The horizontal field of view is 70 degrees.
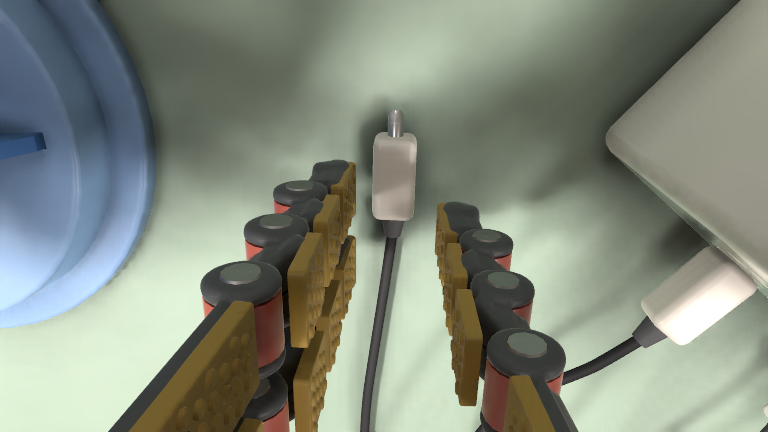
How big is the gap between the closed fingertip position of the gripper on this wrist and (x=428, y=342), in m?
0.080

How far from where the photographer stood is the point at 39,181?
0.187m

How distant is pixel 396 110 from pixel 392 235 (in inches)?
1.81

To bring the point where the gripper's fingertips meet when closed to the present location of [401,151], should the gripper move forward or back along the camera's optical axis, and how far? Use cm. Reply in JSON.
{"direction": "forward", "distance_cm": 2.0}

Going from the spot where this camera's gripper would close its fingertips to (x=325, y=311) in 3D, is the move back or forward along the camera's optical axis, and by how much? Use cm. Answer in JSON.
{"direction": "back", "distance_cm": 2.5}

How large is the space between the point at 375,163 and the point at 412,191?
1.6cm

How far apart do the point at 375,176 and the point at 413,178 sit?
0.013 meters

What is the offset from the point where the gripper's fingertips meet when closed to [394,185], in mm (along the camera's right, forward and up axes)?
(1, 24, 21)

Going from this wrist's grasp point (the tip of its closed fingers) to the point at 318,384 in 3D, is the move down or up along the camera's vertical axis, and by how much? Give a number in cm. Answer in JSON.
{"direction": "down", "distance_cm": 2.7}

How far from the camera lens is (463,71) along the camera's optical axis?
192mm

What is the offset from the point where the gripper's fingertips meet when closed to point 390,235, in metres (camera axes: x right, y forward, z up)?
(-0.001, 0.036, 0.003)

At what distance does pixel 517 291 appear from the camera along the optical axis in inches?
4.98

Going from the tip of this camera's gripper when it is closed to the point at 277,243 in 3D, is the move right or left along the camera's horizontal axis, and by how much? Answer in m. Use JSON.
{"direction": "left", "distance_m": 0.026}

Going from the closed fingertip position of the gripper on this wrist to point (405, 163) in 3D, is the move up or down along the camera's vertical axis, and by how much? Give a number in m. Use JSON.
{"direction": "up", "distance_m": 0.029}

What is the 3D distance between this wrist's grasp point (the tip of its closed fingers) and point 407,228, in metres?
0.047

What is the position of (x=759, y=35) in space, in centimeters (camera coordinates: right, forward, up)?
(10.3, 15.2, 5.0)

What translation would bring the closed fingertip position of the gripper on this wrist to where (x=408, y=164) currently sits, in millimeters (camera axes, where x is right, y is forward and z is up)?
(5, 21, 28)

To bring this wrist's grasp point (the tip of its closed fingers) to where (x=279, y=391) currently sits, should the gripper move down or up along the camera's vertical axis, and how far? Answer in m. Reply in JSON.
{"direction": "down", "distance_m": 0.025}

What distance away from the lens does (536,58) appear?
189 millimetres

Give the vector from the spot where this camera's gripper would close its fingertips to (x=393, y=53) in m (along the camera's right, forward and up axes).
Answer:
(0.000, 0.022, 0.067)
